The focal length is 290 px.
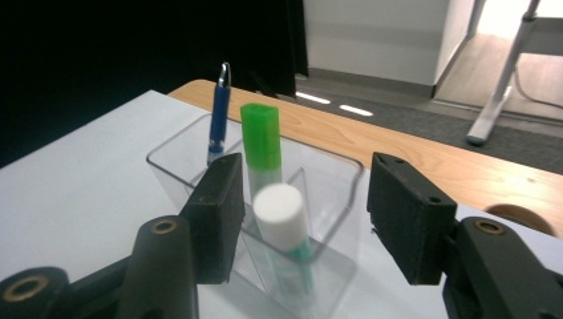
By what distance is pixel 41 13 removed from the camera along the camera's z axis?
0.854 metres

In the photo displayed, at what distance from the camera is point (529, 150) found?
1.131 metres

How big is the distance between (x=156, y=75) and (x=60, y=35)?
344mm

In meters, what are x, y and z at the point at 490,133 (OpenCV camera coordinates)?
(0.904, -0.110, 1.235)

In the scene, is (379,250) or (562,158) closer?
(379,250)

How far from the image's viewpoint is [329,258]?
0.483ft

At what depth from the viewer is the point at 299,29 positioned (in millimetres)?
1608

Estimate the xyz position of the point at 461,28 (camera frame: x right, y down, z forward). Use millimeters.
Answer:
(1058, -765, 1680)

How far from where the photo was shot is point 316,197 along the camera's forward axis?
7.62 inches

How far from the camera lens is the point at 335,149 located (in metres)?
0.358

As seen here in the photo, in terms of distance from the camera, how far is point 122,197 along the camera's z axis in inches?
12.36

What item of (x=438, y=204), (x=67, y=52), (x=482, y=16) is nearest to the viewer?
(x=438, y=204)

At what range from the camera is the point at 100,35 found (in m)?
0.988

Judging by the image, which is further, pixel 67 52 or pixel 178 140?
pixel 67 52

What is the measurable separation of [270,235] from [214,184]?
7.0 centimetres

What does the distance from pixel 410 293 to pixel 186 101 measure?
17.52 inches

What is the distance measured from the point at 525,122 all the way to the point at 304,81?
3.738 ft

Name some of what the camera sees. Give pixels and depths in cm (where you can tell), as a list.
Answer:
- clear organizer (199, 142)
- blue pen (218, 113): 20.5 cm
